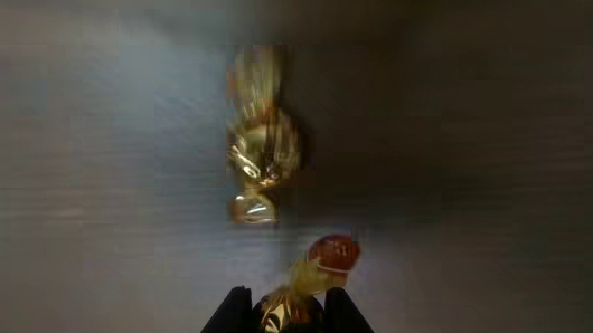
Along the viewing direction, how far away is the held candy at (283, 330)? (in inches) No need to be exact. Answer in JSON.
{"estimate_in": 3}

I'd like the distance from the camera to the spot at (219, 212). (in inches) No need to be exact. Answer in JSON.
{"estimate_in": 5}

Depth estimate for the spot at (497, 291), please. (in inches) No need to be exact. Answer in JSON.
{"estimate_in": 5}

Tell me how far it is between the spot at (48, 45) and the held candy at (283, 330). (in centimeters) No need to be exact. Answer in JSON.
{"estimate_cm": 11}

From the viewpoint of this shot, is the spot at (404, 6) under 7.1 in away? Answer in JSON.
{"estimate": true}

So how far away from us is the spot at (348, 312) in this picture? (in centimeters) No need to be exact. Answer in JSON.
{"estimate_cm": 8}

